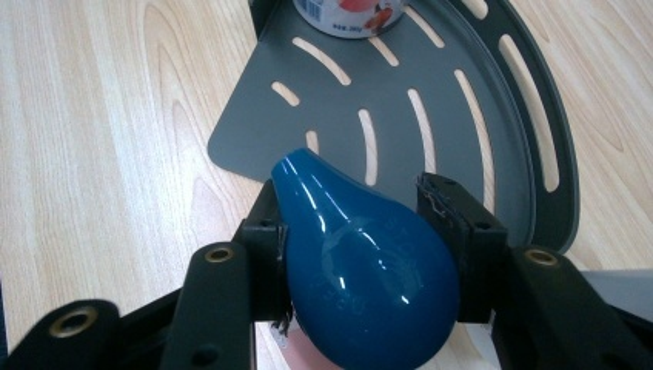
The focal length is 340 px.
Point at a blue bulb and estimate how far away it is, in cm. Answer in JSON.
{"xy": [362, 267], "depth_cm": 7.1}
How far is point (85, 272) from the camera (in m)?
0.20
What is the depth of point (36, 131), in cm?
22.6
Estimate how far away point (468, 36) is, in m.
0.26
